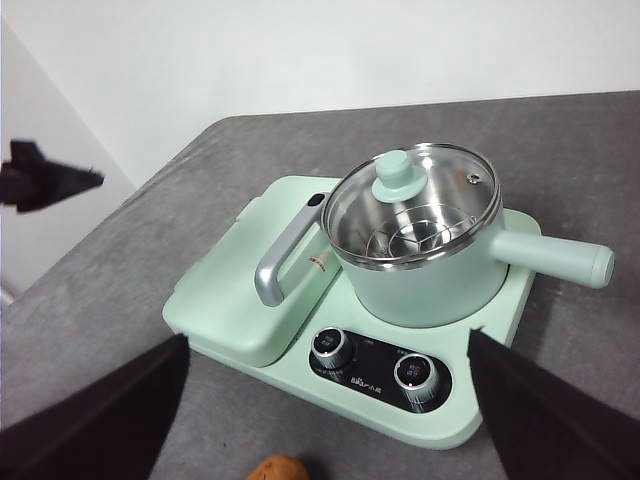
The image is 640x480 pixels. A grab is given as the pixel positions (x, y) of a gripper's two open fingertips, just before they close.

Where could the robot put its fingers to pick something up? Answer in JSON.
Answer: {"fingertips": [[387, 393], [450, 367]]}

